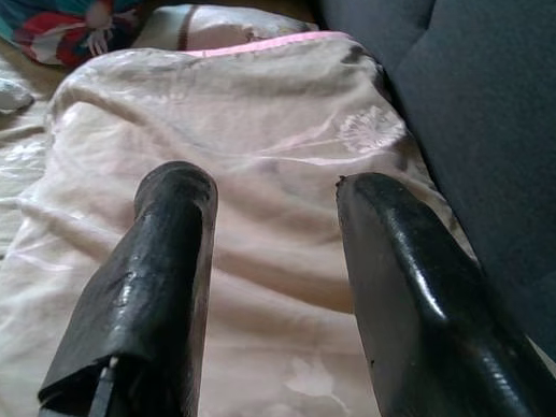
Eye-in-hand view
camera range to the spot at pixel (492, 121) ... 29.7 cm
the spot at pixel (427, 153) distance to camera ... 38.1 cm
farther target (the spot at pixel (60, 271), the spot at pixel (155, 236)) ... the spot at pixel (60, 271)
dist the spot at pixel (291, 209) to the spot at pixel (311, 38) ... 28.0 cm
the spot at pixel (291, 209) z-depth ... 31.1 cm
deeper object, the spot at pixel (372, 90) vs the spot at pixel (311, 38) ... the spot at pixel (311, 38)
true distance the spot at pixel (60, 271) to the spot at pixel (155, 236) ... 26.8 cm
